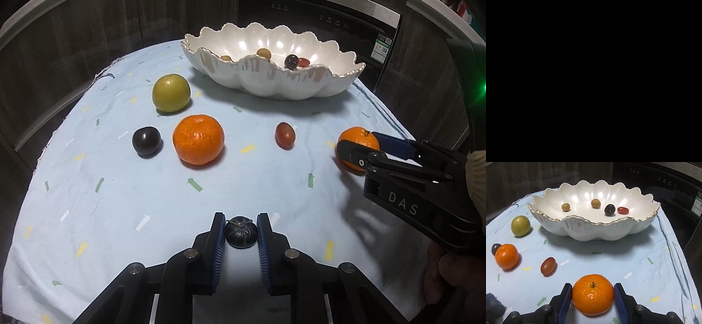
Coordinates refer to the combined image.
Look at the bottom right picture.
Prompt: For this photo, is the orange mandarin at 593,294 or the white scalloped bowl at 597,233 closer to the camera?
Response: The orange mandarin, by the look of it.

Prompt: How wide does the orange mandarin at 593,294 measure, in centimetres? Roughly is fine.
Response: The orange mandarin at 593,294: about 4 cm.

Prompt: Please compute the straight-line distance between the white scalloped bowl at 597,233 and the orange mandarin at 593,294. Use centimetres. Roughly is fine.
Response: Looks like 8 cm.

